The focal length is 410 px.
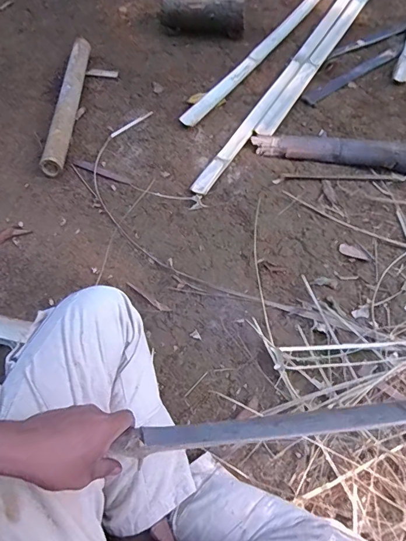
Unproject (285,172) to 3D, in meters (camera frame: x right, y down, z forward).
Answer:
(0.222, -0.265, 1.097)

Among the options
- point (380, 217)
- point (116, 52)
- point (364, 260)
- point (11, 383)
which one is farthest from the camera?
point (116, 52)

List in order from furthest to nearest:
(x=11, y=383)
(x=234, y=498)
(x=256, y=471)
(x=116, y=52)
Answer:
1. (x=116, y=52)
2. (x=256, y=471)
3. (x=234, y=498)
4. (x=11, y=383)

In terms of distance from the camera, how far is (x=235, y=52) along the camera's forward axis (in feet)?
4.724

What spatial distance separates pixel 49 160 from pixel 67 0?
105.3 cm

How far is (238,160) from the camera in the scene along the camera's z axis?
112.1 centimetres

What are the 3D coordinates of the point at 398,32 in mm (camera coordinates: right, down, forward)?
(707, -863, 1476)

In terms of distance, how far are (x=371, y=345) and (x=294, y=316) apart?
0.156m

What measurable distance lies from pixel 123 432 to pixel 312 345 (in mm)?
490

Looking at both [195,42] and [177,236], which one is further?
[195,42]

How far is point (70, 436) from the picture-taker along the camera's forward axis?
379 millimetres

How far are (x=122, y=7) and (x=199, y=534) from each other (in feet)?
5.797

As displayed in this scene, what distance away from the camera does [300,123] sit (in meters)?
1.208

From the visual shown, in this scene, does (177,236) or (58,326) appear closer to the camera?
(58,326)

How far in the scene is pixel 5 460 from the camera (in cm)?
34.9

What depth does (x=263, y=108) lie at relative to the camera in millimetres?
1228

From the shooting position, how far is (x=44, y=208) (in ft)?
3.402

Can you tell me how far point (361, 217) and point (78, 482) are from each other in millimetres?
876

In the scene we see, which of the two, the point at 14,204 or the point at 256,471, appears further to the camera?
the point at 14,204

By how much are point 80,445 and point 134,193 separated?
77.5cm

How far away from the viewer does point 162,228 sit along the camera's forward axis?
99.2 cm

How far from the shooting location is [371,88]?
129.3cm

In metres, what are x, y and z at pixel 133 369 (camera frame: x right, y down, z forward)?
(-0.099, 0.142, 0.581)
